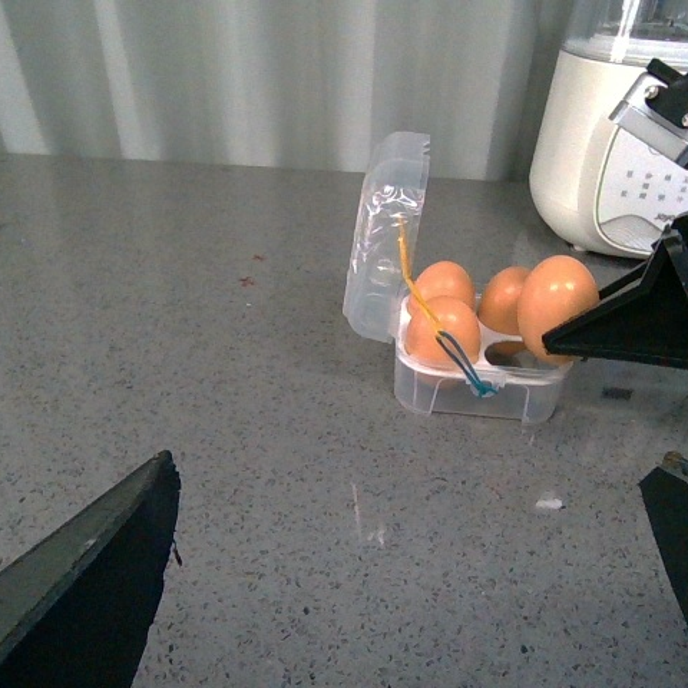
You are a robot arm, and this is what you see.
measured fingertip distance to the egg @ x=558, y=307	215 mm
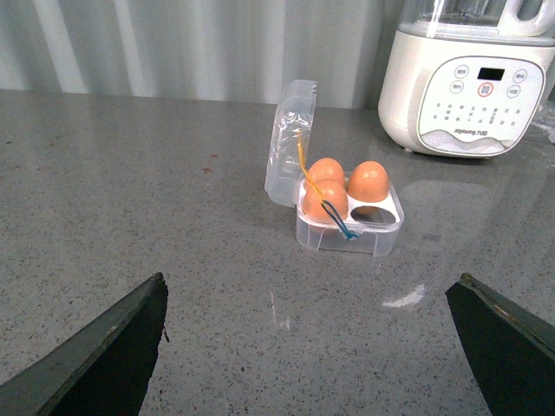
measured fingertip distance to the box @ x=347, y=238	214 mm
